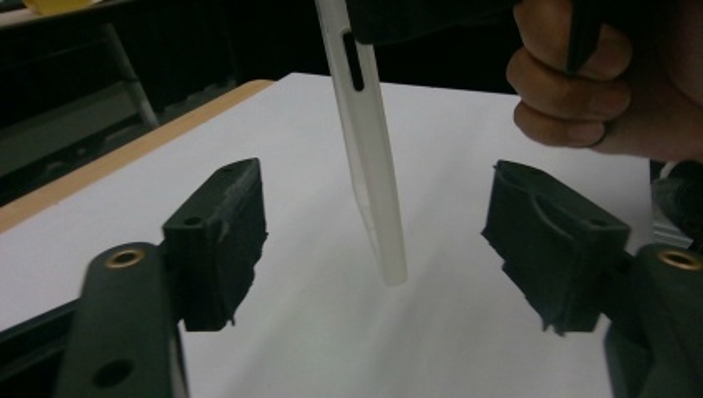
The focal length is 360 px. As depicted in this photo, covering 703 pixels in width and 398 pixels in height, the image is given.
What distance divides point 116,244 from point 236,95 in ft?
1.243

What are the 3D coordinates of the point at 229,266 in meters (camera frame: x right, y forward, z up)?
(-0.027, 0.082, -0.016)

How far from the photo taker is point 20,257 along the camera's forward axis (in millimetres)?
302

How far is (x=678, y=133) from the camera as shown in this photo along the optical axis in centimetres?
15.4

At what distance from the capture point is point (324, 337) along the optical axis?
0.219 meters

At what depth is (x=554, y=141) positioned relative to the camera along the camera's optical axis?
162 mm

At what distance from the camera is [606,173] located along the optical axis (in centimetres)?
32.3

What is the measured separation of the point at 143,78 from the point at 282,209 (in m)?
2.165

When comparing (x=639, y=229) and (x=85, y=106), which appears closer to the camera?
(x=639, y=229)

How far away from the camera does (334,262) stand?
26.8 centimetres

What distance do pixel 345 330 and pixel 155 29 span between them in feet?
7.679

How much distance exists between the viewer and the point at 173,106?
2.230m

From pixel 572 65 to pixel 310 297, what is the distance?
0.646 ft

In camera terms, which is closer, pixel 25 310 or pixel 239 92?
pixel 25 310

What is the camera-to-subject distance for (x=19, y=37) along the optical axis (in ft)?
2.797

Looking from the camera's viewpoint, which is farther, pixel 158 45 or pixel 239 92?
pixel 158 45

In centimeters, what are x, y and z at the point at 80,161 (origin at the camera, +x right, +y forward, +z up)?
(-135.9, 179.4, 18.5)

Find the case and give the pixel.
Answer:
(373, 158)
